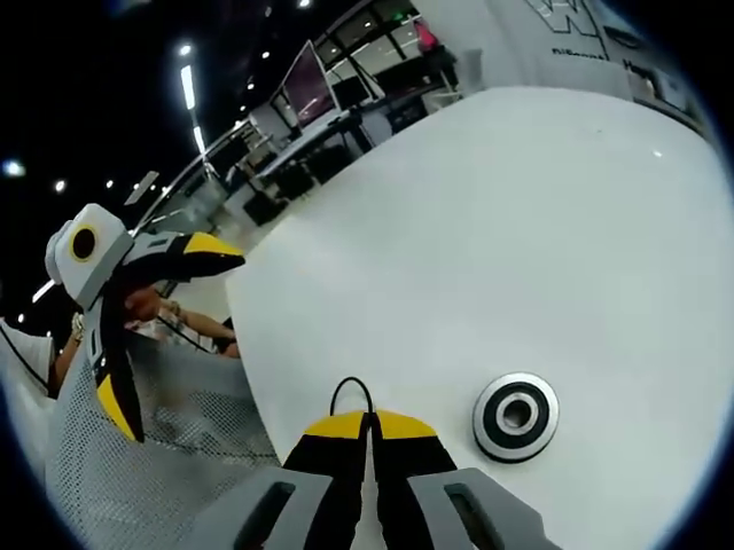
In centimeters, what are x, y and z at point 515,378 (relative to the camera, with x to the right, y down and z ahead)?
(6.7, 4.1, 9.3)

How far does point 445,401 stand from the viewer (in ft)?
0.396

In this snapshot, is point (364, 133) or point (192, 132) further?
point (192, 132)

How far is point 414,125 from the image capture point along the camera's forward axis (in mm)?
542

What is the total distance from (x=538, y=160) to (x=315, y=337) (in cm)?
32.0

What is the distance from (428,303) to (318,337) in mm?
96

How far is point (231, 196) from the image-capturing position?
2680mm

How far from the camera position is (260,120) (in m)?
3.456

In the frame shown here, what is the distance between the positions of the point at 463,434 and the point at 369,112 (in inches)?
81.27

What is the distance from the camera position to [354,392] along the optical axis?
0.497ft

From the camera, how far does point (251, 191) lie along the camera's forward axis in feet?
9.061

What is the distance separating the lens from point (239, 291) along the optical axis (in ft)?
1.165

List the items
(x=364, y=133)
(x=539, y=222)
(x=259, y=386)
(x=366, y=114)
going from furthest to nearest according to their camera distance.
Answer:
(x=366, y=114) → (x=364, y=133) → (x=259, y=386) → (x=539, y=222)

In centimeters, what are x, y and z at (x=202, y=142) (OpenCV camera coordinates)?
(-306.6, -272.2, 301.5)

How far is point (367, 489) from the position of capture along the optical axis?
0.104m

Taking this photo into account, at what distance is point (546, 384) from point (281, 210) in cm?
342.1

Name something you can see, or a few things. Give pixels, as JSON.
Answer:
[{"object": "ring", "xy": [350, 382]}]

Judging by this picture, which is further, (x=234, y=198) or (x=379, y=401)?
(x=234, y=198)
